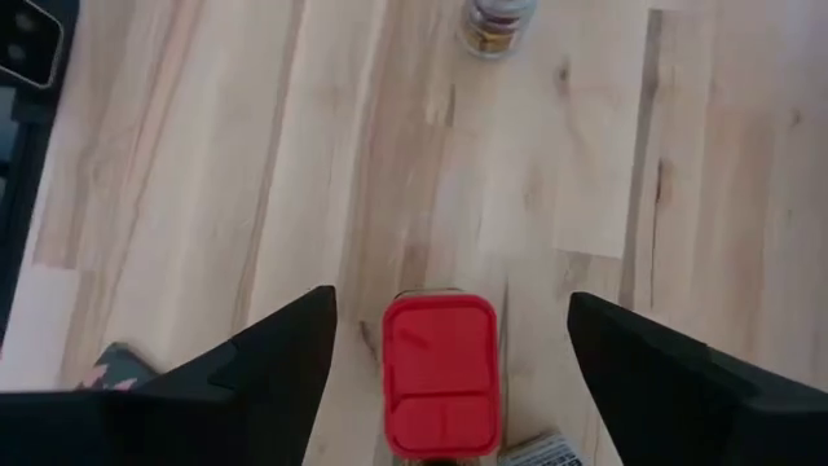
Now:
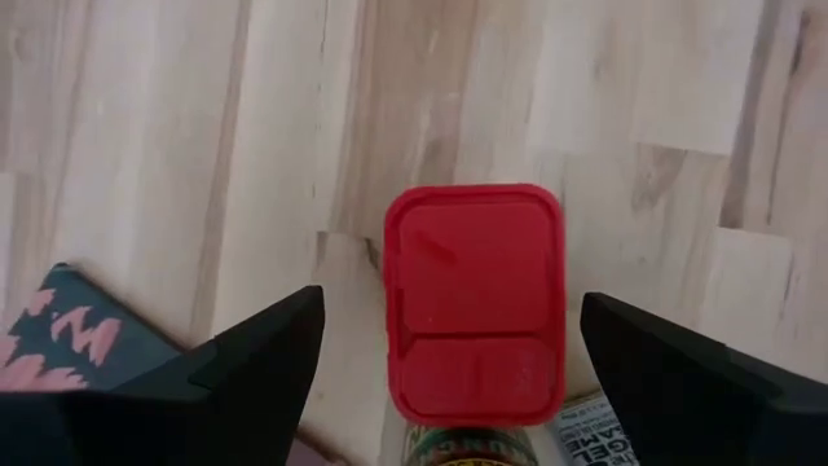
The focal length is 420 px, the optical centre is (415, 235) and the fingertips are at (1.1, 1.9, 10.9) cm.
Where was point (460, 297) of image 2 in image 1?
[431, 370]
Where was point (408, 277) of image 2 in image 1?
[397, 357]
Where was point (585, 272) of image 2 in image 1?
[523, 346]
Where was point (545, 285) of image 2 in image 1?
[485, 361]
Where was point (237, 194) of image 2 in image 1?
[259, 293]
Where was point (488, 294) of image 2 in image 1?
[450, 367]
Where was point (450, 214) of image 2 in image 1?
[425, 315]
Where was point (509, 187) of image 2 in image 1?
[462, 297]
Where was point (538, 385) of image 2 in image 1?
[484, 427]
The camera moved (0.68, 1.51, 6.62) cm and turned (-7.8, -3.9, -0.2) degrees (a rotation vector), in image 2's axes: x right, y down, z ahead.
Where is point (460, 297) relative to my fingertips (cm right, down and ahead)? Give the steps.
Same point in image 1: (431, 370)
Lens distortion: small, but the parallax is too slight for a reliable depth
Depth by eye ≈ 11.0 cm
Right of the camera = (x - centre x) * depth / focal length = (460 - 415) * 11.0 / 420 = 1.2 cm
Down from the camera = (y - centre y) * depth / focal length = (297 - 235) * 11.0 / 420 = 1.6 cm
From the fingertips = (right, down, depth) - fingertips = (1.2, 1.6, 11.0) - (1.1, 1.9, 10.9) = (0.1, -0.3, 0.1) cm
Between the fingers? yes
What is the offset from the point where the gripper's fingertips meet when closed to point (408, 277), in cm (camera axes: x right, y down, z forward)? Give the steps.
Same point in image 1: (397, 357)
Lens distortion: small
With the camera's turn undone = (397, 357) rotated by (7.8, 3.9, 0.2) degrees = (425, 297)
Parallax in y = 297 - 277 = 20 px
Pixels from centre = 297 - 235 = 62 px
Depth = (focal length * move down - pixels from centre * move ahead) / parallax = (420 * 1.51 - 62 * 6.62) / 20 = (634.2 - 410.44) / 20 = 223.76 / 20 = 11.2 cm
Right of the camera = (x - centre x) * depth / focal length = (408 - 415) * 11.2 / 420 = -0.2 cm
Down from the camera = (y - centre y) * depth / focal length = (277 - 235) * 11.2 / 420 = 1.1 cm
From the fingertips = (right, down, depth) - fingertips = (-0.2, 1.1, 11.2) - (1.1, 1.9, 10.9) = (-1.3, -0.8, 0.3) cm
Between the fingers? maybe
